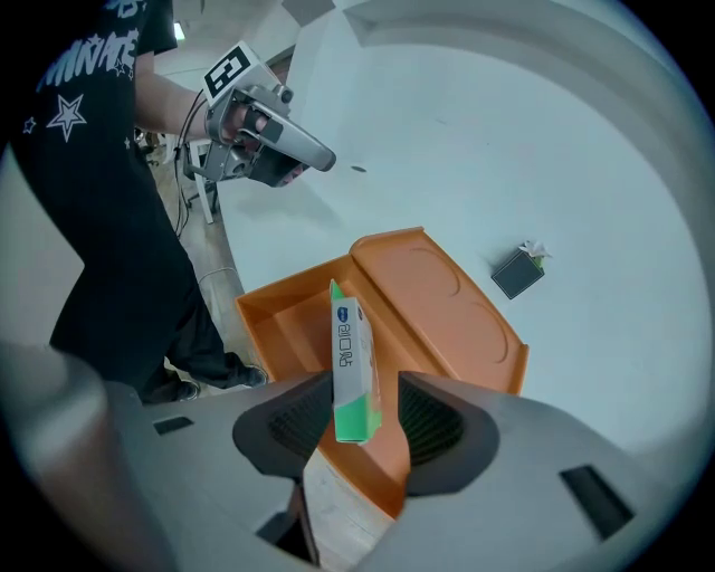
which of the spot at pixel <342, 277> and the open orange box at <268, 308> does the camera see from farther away The spot at pixel <342, 277>
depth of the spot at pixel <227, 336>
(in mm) 854 mm
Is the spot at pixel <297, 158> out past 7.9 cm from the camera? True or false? True
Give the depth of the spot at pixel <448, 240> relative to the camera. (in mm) 494 mm
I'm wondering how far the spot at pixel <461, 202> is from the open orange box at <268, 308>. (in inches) 24.4 in
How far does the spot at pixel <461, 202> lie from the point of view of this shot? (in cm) 47.9 cm
